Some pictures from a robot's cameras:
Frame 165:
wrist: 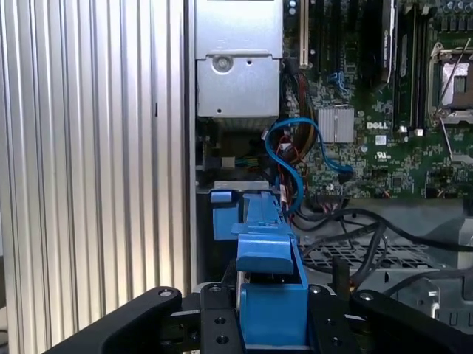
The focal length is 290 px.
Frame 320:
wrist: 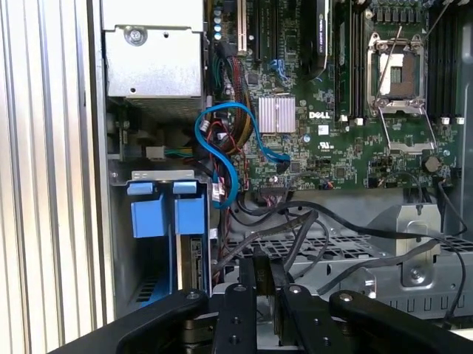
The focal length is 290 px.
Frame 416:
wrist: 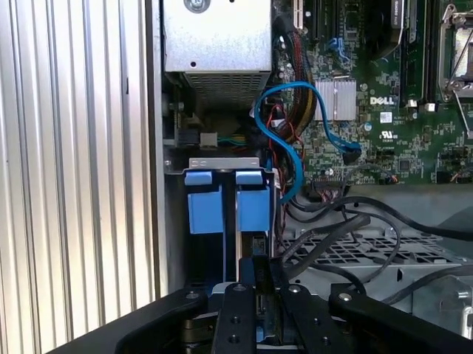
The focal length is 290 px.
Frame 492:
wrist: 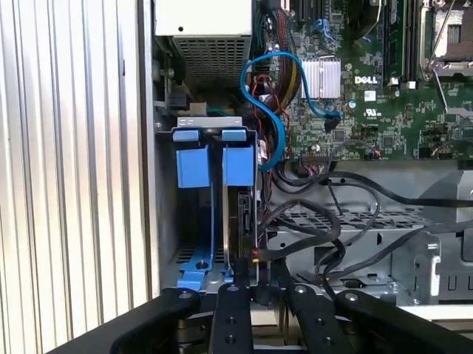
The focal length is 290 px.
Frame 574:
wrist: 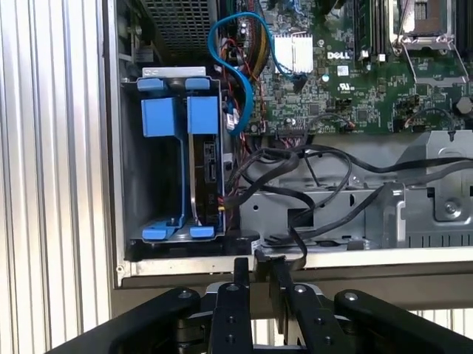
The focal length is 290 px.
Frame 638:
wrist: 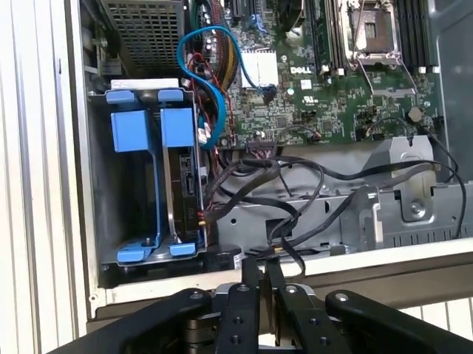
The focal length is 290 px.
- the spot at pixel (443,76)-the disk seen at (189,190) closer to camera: the disk seen at (189,190)
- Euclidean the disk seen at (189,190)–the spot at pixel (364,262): 5 in
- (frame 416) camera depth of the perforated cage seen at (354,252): 11 in
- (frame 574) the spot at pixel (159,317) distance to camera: 4 in
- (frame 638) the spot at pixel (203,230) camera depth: 8 in
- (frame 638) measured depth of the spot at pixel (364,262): 8 in
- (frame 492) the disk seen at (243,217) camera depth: 8 in
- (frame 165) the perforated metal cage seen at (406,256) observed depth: 13 in
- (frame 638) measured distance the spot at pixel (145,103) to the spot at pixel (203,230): 4 in
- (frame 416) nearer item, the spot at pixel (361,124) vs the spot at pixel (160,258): the spot at pixel (160,258)
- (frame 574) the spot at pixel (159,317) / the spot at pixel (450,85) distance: 15 in
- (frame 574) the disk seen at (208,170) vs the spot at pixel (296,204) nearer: the disk seen at (208,170)
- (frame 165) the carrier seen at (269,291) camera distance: 4 in
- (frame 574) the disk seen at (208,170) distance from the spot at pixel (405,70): 11 in
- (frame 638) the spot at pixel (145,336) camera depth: 3 in
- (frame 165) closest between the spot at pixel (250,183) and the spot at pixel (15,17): the spot at pixel (250,183)
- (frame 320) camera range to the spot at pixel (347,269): 11 in
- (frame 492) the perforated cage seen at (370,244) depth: 10 in
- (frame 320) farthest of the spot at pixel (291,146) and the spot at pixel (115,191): the spot at pixel (291,146)
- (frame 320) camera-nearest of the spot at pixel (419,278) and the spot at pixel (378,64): the spot at pixel (419,278)
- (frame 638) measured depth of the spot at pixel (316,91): 14 in
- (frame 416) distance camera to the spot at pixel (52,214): 13 in
